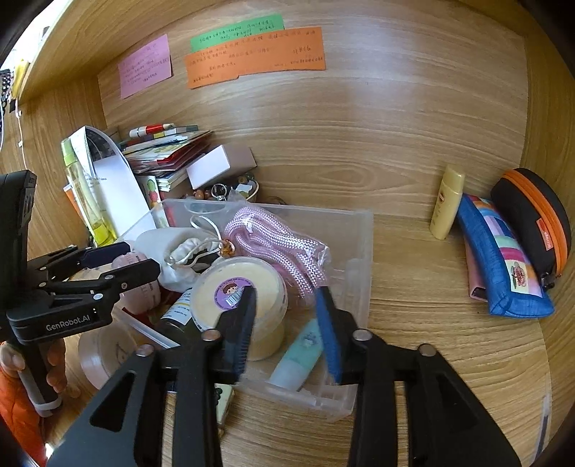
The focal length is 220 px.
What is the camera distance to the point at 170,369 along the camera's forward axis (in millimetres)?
61

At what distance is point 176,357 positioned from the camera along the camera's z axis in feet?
0.22

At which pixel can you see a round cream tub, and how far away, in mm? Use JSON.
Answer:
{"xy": [230, 287], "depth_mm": 151}

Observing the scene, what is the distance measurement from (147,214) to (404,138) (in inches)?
13.70

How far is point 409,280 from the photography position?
21.8cm

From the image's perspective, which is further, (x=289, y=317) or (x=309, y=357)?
(x=289, y=317)

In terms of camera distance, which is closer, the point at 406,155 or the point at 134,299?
the point at 134,299

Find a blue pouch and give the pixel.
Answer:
(503,266)

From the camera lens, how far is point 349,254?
0.22m

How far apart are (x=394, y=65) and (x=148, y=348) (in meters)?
0.34

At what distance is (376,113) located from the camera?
23.5cm

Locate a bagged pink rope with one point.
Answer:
(273, 248)

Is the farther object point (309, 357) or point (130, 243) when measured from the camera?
point (130, 243)

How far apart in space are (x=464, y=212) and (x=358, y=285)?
0.21 metres

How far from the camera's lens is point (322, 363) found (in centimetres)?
15.7

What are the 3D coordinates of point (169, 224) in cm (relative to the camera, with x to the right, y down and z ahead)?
(-16.5, -2.0, 29.1)

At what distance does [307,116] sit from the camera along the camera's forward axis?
0.27 meters

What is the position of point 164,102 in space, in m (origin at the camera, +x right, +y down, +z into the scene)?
(-0.207, -0.235, 0.292)

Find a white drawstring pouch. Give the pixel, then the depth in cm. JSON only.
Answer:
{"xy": [169, 248], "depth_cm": 18.0}

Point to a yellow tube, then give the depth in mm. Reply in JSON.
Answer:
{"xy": [446, 201], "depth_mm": 229}

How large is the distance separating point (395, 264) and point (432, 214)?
0.430 feet

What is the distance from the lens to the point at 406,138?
0.24m

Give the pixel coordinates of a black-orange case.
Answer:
[532,216]
